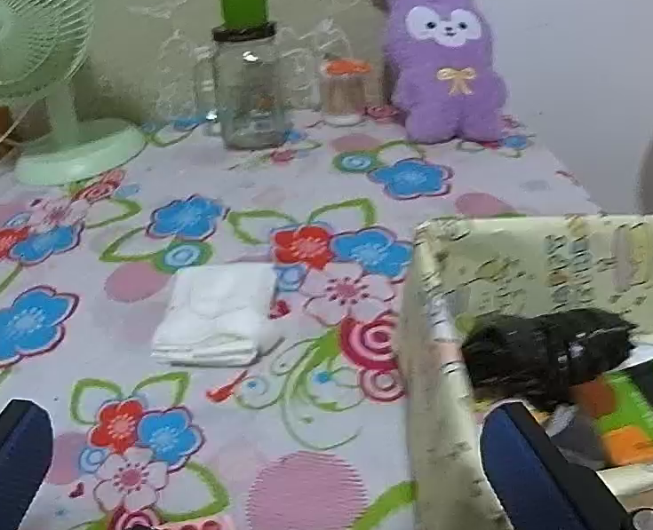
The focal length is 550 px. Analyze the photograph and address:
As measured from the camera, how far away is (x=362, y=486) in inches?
10.05

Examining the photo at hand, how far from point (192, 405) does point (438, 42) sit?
0.483 meters

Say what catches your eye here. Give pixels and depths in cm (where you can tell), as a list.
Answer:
- folded white cloth (218, 317): 32.6 cm
- bench (182, 446): 27.7 cm
- fabric box (626, 499)

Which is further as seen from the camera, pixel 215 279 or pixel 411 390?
pixel 215 279

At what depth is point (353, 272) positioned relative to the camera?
1.332ft

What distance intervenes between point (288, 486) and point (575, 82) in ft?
2.338

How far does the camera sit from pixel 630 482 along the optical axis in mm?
141

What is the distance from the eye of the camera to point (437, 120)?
0.590 m

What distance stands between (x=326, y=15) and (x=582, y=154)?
0.447m

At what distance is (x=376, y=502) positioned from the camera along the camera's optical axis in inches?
9.73

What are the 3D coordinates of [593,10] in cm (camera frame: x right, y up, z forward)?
(39.3, 35.9, 66.0)

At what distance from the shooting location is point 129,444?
27.8cm

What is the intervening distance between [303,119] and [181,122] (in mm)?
169

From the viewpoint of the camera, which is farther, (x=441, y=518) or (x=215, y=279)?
(x=215, y=279)

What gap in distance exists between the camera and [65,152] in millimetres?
595

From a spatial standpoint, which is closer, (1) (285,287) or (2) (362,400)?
(2) (362,400)

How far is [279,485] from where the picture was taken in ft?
0.844

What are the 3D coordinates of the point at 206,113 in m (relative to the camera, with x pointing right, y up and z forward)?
(-0.164, 0.211, 0.726)
